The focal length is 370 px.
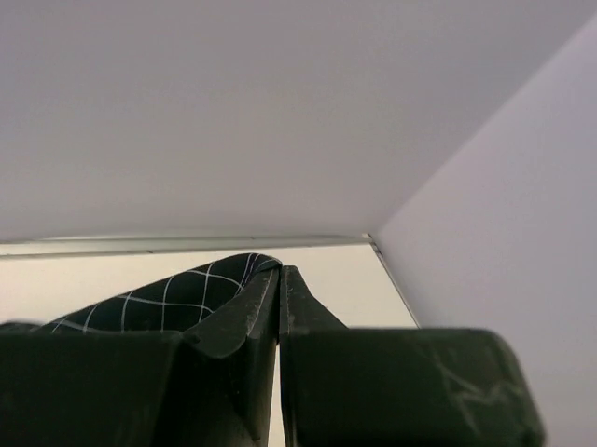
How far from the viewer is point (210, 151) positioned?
595mm

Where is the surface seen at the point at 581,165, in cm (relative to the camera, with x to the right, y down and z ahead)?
(55.0, -12.3, 69.0)

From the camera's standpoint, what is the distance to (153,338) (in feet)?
0.111

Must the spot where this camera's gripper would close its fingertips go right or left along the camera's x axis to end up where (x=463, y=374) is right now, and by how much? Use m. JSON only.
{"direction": "right", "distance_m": 0.020}

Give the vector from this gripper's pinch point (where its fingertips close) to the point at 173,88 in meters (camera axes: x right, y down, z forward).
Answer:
(-0.154, -0.203, 0.328)

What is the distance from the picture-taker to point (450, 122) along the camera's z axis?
77.7 cm

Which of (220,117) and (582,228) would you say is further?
(582,228)

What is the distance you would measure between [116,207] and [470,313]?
80.9 cm

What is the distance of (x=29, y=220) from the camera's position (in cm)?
57.6

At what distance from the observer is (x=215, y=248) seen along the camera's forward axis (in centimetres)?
78.5

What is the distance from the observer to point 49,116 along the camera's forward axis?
1.470 ft

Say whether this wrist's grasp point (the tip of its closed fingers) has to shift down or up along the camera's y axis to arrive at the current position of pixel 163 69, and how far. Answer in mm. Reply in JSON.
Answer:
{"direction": "up", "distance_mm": 217}

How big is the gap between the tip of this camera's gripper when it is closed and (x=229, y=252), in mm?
661

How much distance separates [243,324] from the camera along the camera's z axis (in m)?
0.084

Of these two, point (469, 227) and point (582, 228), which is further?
point (469, 227)

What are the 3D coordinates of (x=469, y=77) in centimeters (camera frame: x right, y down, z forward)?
(32.8, -28.5, 67.7)

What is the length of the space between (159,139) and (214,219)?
0.818 ft

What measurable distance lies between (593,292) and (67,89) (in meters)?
0.917

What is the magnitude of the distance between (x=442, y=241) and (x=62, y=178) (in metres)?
0.829

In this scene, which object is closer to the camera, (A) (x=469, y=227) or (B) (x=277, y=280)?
(B) (x=277, y=280)

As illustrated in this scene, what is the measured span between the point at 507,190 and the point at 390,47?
451 millimetres

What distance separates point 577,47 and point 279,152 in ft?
1.989

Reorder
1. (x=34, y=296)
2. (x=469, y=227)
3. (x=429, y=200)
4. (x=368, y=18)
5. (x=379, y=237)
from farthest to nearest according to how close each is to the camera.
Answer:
(x=379, y=237) > (x=429, y=200) > (x=469, y=227) > (x=34, y=296) > (x=368, y=18)

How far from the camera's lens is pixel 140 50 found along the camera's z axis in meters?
0.422

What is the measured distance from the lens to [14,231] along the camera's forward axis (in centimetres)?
58.4

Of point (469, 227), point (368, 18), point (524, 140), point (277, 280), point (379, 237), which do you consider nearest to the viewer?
point (277, 280)

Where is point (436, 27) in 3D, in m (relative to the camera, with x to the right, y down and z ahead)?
(0.215, -0.308, 0.550)
